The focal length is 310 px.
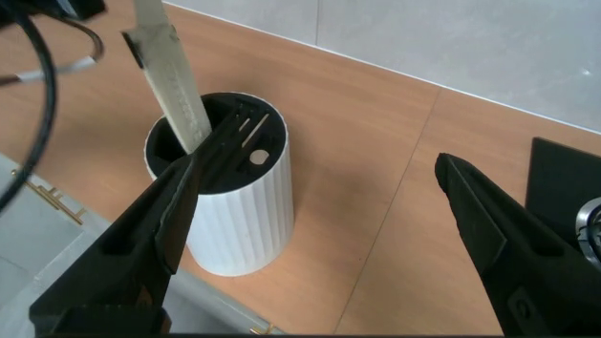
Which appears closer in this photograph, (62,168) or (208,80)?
(62,168)

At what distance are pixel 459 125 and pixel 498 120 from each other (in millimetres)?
88

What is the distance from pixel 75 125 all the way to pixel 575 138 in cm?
100.2

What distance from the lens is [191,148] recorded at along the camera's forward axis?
12.27 inches

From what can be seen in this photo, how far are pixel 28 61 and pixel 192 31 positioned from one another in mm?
406

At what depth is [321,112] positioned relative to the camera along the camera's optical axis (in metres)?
0.65

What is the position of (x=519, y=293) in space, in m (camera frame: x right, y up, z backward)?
(0.054, -0.031, -0.077)

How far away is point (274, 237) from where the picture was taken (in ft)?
1.29

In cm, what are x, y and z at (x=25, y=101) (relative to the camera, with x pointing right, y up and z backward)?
(-60.2, 14.7, -67.2)

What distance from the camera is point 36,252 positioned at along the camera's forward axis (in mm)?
1147

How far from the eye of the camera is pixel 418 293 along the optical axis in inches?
16.91

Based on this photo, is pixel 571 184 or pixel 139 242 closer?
pixel 139 242

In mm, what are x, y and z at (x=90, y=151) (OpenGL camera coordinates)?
(-395, 33, -580)

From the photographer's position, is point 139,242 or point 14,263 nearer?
point 139,242

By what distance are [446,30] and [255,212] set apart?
57.3cm

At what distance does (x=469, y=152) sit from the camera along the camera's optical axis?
23.42 inches

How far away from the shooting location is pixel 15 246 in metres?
1.07

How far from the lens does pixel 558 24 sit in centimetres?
54.8

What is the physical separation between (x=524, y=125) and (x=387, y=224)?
396 mm

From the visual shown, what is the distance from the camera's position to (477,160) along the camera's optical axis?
0.57 meters

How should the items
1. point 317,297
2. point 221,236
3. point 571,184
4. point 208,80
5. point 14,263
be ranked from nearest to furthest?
point 221,236 → point 317,297 → point 571,184 → point 208,80 → point 14,263

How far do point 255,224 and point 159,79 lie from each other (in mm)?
171

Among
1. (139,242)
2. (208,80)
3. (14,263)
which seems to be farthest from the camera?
(14,263)
